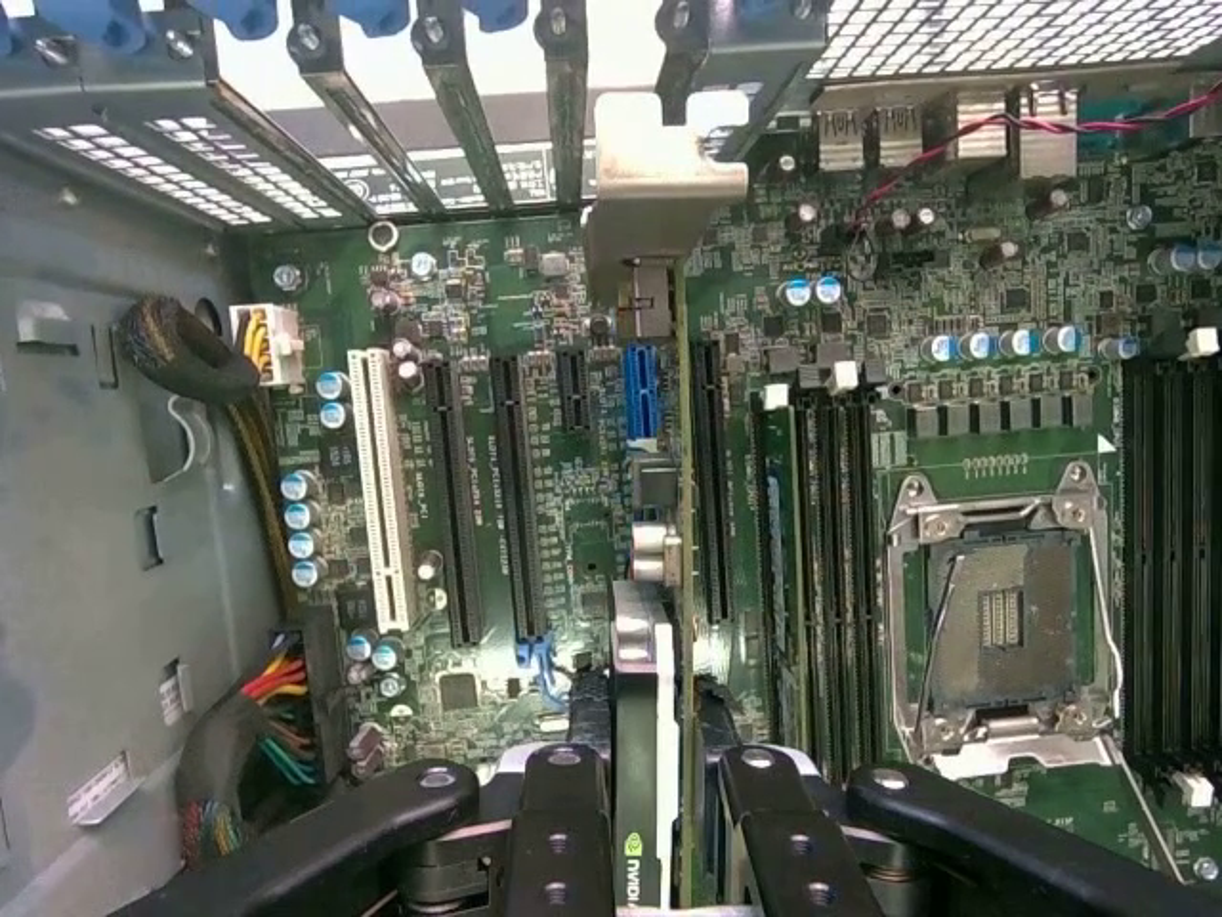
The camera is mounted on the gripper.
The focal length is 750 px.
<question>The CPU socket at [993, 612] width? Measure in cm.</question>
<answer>7.5 cm</answer>
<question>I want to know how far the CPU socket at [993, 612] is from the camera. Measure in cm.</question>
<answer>25.0 cm</answer>
